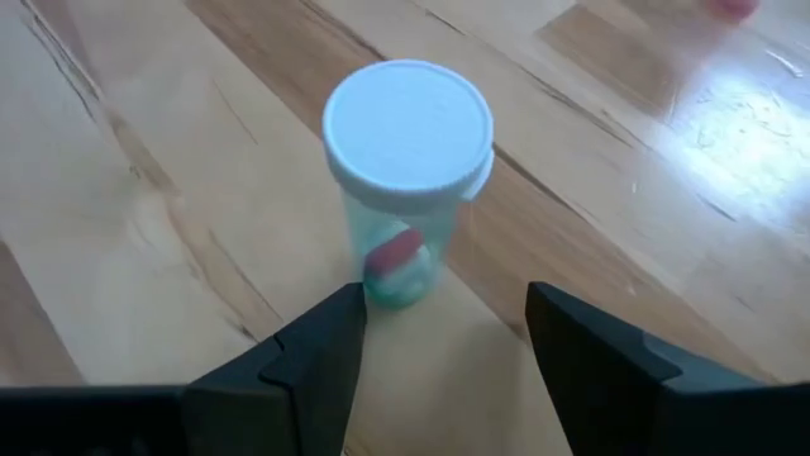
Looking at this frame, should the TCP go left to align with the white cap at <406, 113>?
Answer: yep
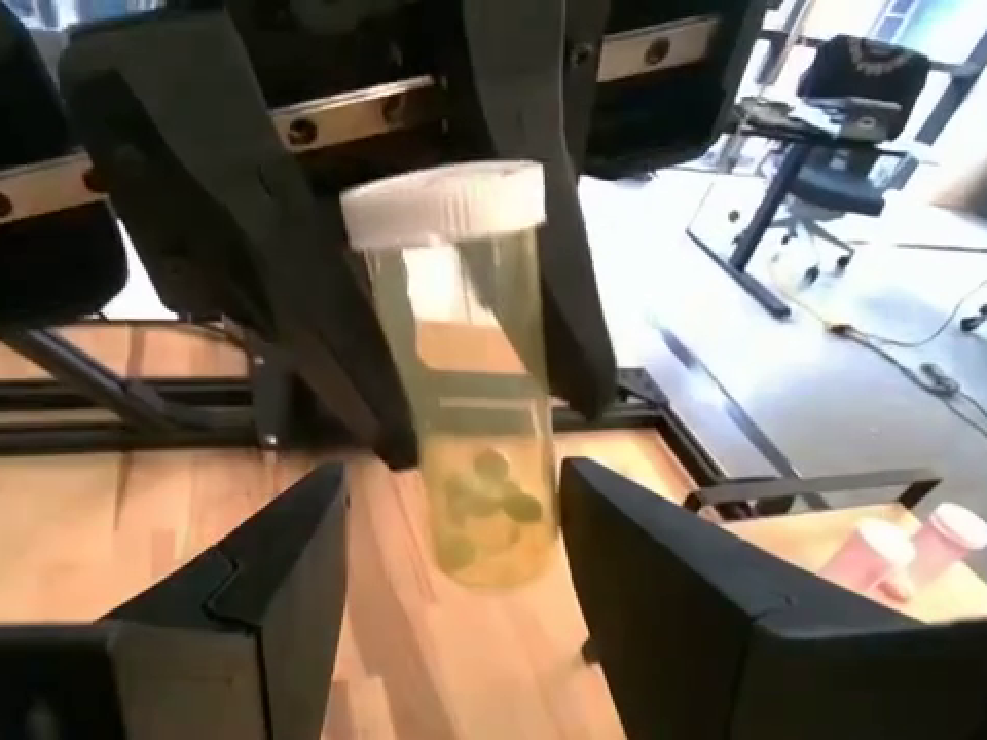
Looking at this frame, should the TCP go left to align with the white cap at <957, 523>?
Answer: nope
